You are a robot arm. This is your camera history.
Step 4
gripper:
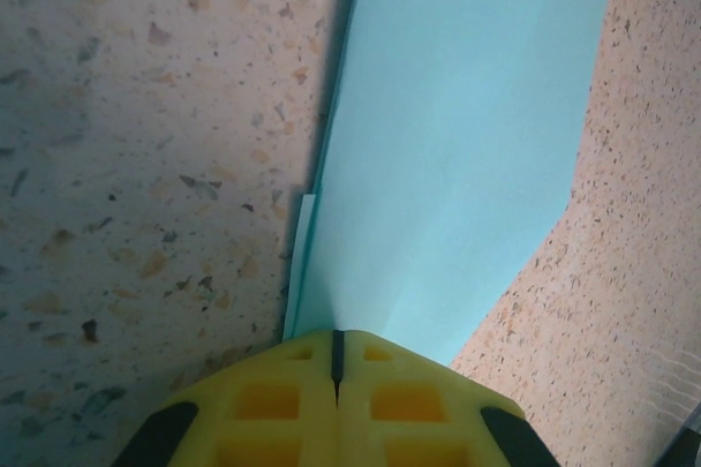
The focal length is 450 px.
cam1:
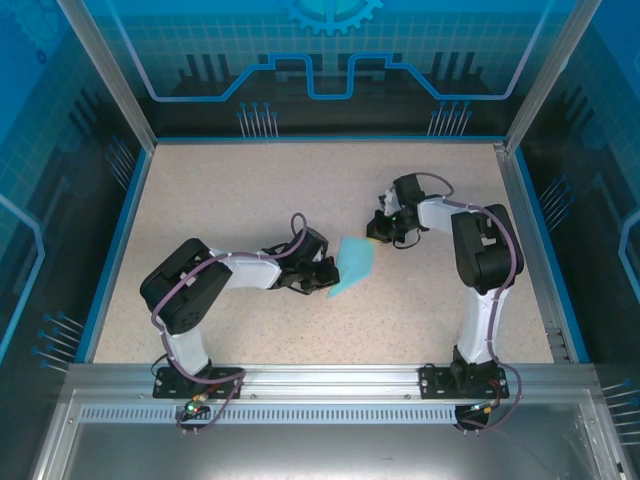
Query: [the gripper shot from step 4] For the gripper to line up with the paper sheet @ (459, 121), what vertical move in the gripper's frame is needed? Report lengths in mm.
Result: up by 40
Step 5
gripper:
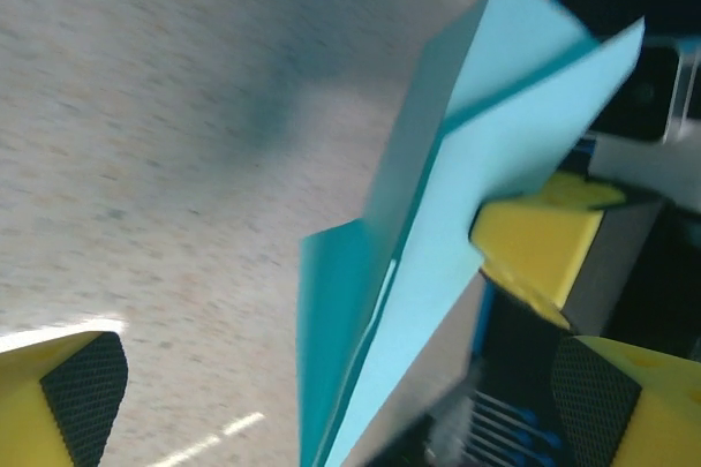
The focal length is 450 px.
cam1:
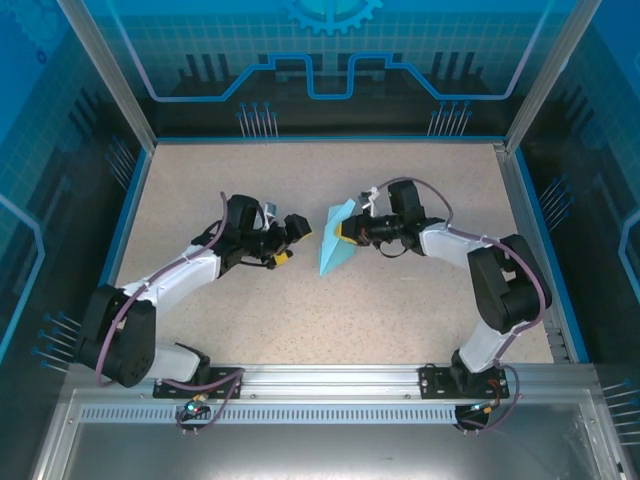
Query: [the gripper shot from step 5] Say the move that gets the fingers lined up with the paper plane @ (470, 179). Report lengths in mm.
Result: right by 43, up by 8
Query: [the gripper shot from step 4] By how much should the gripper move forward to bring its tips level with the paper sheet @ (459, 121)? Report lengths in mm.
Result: 32
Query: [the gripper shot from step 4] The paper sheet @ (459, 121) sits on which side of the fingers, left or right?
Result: right
